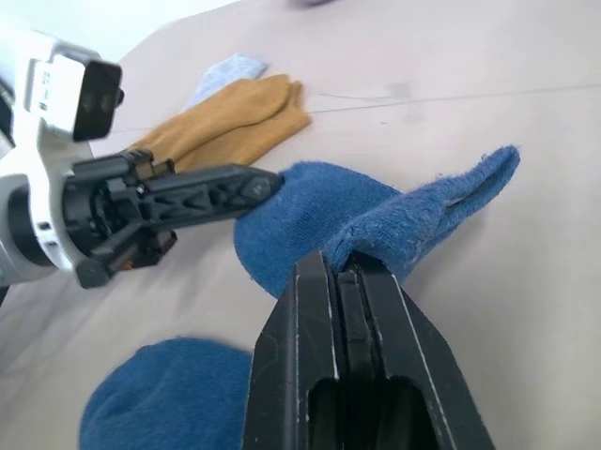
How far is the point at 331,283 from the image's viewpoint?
0.075 metres

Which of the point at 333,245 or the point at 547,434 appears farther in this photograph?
the point at 547,434

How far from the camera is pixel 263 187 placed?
18.5cm

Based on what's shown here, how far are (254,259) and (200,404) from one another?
67 millimetres

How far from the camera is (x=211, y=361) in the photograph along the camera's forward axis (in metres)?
0.173

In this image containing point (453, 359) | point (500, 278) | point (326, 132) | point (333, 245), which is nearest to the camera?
point (453, 359)

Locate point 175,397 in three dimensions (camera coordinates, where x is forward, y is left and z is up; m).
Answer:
(0.166, 0.055, -0.078)

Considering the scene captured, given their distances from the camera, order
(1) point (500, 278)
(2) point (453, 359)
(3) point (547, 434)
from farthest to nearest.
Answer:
(1) point (500, 278) → (3) point (547, 434) → (2) point (453, 359)

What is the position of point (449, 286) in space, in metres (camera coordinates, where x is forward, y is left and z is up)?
(0.162, -0.067, -0.026)

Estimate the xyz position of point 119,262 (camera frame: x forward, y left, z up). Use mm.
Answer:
(163, 78, -16)

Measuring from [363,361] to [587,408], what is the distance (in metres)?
0.108

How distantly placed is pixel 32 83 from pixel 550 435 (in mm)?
239

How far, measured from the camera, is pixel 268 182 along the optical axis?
7.26 inches

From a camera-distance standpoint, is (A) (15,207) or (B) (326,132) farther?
(B) (326,132)

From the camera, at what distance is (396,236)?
86mm

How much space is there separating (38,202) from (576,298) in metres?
0.231

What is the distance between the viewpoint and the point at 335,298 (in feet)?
0.234

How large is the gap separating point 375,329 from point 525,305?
0.114 meters

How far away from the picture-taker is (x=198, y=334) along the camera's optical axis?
0.197m

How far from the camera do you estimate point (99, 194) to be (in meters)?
0.177

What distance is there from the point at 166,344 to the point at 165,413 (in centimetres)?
3.7

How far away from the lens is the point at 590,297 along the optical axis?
14.0 centimetres

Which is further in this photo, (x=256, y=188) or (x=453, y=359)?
(x=256, y=188)
